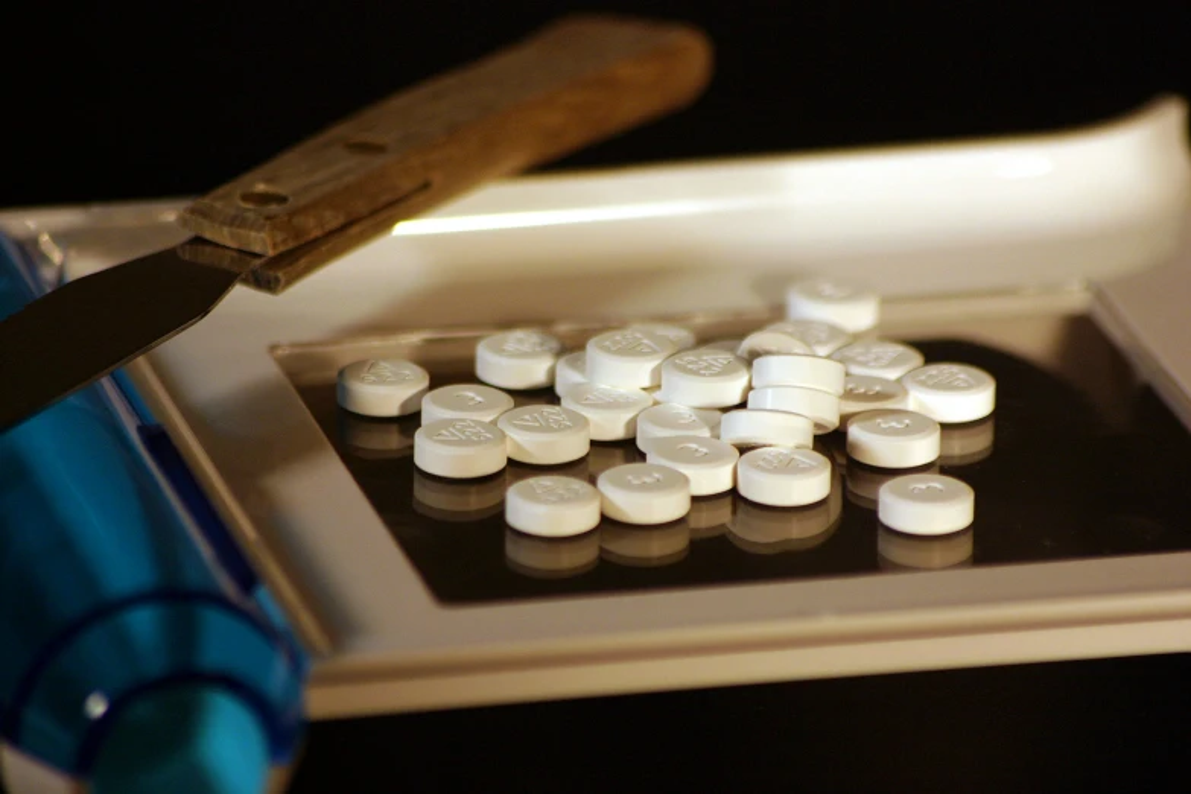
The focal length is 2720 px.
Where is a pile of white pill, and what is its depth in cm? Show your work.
Location: (698, 416)
Edge pixels: (343, 406), (990, 411)
Size in the image = √((990 − 343)² + (411 − 406)²) = 647 px
True size ≈ 7.2 cm
Distance = focal length × true size ÷ size in the image = 2720 × 7.2 ÷ 647 = 30.3 cm
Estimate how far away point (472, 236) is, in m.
0.35
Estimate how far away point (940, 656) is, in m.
0.26
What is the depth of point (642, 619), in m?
0.26
